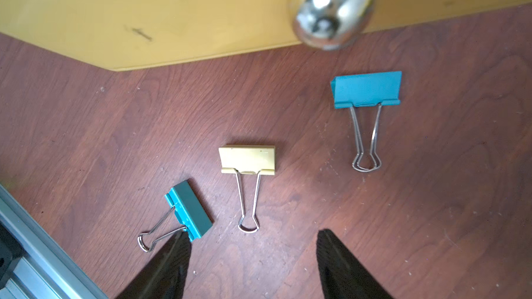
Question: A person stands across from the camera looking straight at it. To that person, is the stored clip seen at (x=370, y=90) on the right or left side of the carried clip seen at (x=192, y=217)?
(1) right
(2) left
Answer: 2

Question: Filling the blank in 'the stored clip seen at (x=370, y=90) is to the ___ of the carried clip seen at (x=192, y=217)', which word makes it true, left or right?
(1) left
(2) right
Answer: 2

